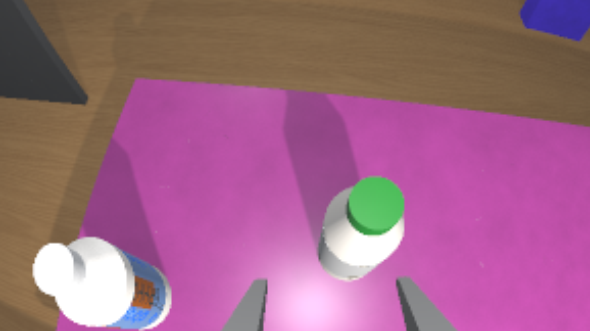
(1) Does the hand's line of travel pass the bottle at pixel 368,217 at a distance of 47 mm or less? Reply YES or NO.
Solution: YES.
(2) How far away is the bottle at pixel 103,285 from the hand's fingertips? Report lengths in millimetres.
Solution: 142 mm.
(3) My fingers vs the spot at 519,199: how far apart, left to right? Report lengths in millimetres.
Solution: 204 mm right.
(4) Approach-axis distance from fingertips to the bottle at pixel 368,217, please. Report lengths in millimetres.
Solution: 56 mm.
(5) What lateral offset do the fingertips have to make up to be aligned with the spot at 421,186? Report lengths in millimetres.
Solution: 98 mm right.
